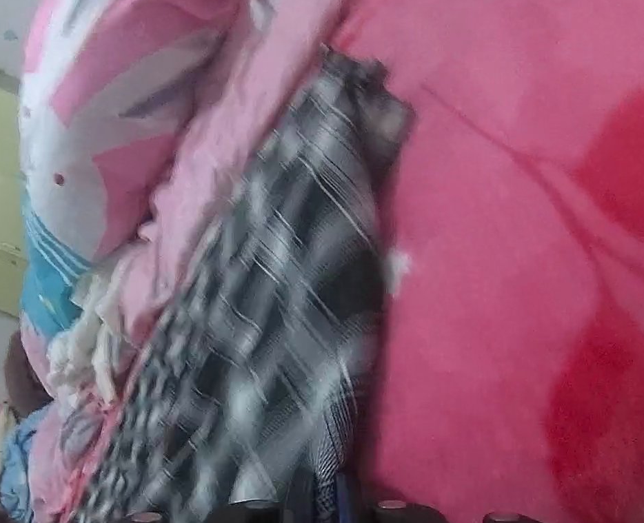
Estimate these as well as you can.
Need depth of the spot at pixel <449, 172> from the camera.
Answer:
about 7.8 inches
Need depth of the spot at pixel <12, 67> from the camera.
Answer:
about 84.3 inches
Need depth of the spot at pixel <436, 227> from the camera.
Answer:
about 7.5 inches
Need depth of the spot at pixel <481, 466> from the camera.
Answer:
about 4.7 inches
